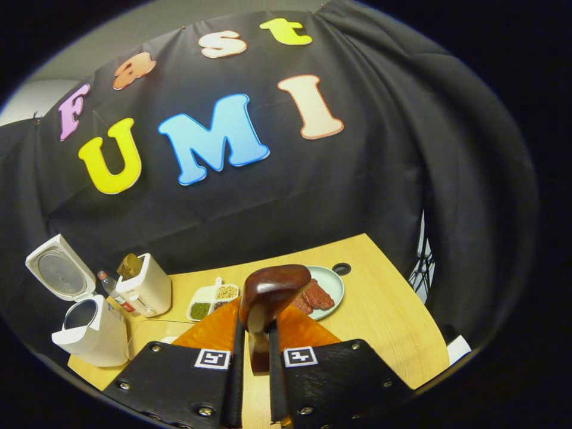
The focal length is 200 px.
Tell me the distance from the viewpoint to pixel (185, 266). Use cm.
About 70.3 cm

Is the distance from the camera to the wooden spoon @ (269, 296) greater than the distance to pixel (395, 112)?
No

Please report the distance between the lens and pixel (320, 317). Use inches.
About 14.1 in

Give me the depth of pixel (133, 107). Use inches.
About 17.0 in

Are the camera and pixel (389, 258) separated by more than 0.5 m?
Yes

